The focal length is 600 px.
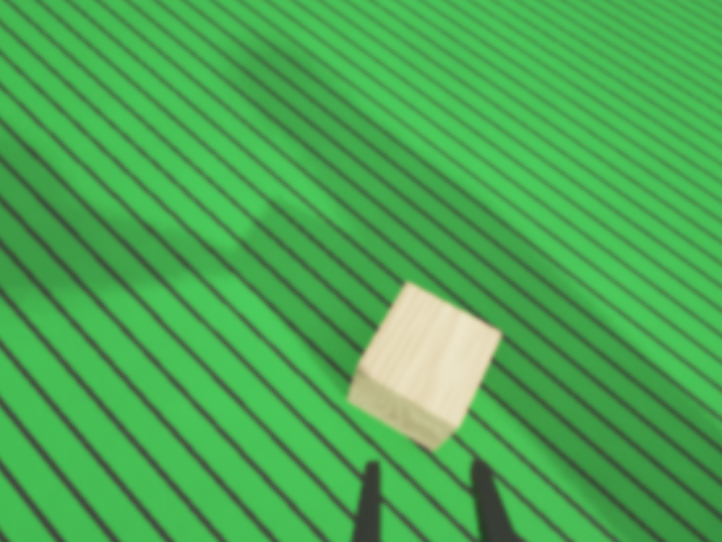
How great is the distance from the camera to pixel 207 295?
0.574 feet

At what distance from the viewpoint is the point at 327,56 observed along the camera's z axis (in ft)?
0.740

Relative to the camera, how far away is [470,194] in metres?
0.202

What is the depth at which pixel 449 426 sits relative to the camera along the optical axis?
0.140 meters

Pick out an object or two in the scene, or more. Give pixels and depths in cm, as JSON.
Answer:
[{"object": "cube", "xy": [423, 368], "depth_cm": 14.3}]

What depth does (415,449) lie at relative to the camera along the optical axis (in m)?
0.161

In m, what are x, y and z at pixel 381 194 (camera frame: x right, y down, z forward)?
(0.007, -0.026, 0.198)

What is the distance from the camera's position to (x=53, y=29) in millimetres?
217

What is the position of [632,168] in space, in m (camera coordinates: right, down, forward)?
(0.099, -0.038, 0.215)

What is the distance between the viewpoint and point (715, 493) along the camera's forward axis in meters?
0.163

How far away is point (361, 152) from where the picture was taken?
20.5 centimetres
